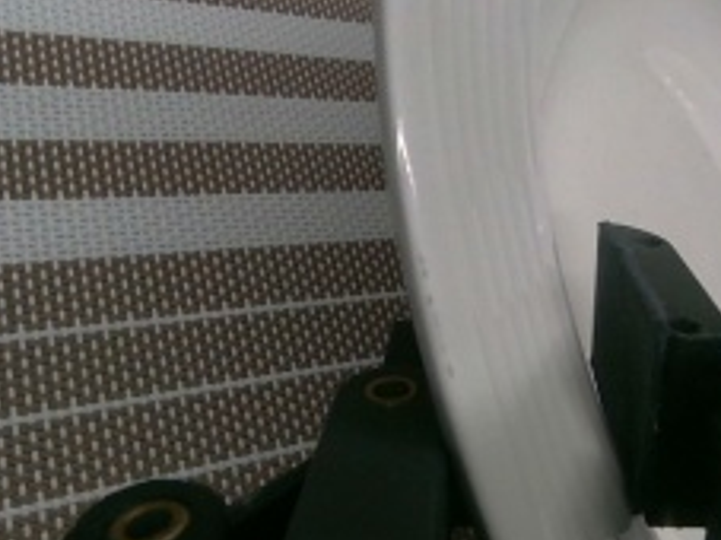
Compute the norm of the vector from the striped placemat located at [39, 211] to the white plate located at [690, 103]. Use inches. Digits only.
6

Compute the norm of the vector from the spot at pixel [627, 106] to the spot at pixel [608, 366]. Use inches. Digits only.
3

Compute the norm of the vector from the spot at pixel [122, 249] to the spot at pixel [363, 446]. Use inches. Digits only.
3

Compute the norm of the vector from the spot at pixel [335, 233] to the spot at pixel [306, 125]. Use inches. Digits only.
1

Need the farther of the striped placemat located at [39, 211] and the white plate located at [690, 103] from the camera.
white plate

